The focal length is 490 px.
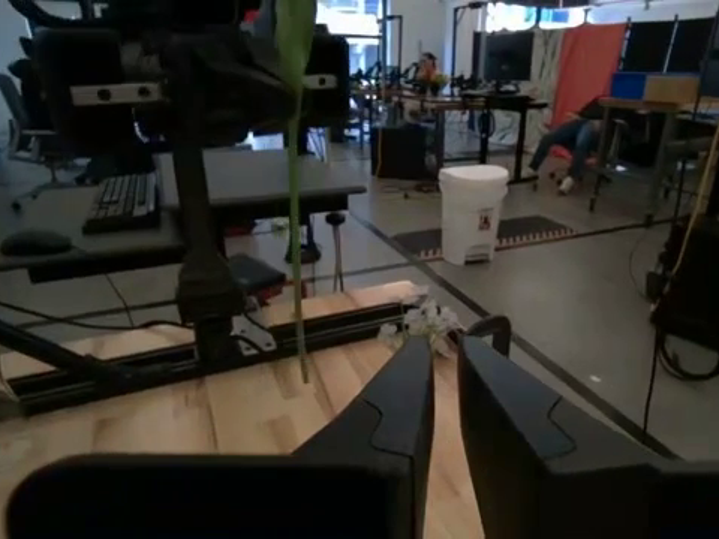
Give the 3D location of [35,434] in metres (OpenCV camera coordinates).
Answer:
(-0.400, 0.205, 0.633)

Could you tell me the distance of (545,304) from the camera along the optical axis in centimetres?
269.9

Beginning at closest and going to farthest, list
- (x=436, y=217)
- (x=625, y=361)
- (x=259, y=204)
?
(x=259, y=204)
(x=625, y=361)
(x=436, y=217)

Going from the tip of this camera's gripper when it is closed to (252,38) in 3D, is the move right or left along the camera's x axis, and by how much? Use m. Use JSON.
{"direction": "left", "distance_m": 0.085}

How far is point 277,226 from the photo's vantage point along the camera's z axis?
3.666m

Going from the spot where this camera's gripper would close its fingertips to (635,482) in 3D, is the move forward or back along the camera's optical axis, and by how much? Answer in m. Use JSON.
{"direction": "back", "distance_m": 0.068}

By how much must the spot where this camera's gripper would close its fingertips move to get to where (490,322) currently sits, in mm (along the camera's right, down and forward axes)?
(195, 68, 673)

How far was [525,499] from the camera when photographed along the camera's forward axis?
66 mm

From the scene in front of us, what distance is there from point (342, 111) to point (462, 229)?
2878 millimetres

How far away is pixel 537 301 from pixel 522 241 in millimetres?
1005

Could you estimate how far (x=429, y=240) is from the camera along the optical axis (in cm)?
368.5

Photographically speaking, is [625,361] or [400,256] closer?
[625,361]

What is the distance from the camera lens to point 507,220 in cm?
407.0

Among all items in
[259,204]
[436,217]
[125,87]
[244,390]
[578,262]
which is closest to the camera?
[125,87]

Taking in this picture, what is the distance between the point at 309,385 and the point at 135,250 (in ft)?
1.850

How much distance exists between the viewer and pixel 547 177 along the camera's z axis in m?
5.162

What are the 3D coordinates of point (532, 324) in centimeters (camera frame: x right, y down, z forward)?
(91.2, 28.7, 249.1)

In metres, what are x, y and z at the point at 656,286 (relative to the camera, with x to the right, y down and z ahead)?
(1.714, 0.099, 2.658)

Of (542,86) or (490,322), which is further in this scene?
(542,86)

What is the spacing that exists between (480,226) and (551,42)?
8.919ft

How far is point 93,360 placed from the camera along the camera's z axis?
0.690 meters

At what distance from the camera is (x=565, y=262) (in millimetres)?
3241

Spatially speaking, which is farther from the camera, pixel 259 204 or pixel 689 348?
pixel 689 348

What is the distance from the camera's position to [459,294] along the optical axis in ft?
9.332

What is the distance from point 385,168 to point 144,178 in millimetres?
4003

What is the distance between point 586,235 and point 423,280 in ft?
5.209

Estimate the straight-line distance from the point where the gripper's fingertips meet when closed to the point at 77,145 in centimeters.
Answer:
25.1
